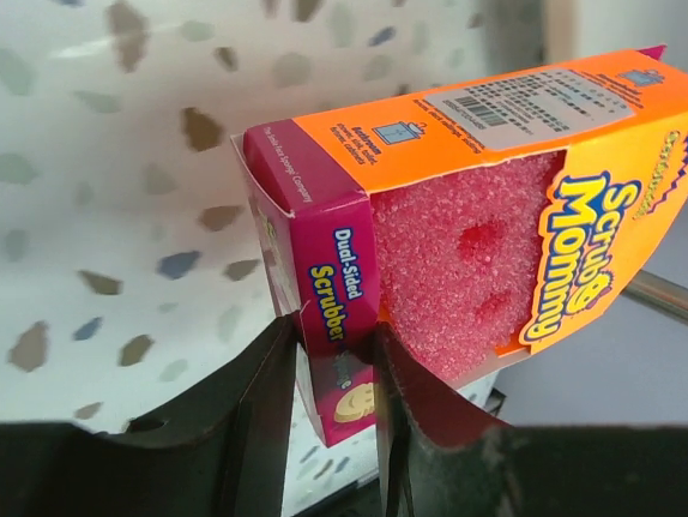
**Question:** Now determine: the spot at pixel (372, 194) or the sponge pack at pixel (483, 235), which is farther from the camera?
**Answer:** sponge pack at pixel (483, 235)

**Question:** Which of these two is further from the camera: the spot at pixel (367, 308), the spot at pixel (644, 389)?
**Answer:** spot at pixel (644, 389)

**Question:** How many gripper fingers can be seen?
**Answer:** Two fingers.

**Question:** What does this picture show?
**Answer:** It shows a gripper holding a boxed pink scrubbing sponge over a speckled, pale surface.

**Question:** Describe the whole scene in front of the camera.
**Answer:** A dark two-fingered gripper is holding the end of an orange and magenta Scrub Mommy box with a pink sponge showing through its open side. Behind it is a pale surface with a terrazzo-like pattern of brown, grey-green and blue chips. A metal bar is partly visible at the right.

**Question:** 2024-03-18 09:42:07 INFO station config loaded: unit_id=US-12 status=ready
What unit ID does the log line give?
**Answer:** The unit ID is US-12.

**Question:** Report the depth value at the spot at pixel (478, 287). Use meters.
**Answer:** 0.141

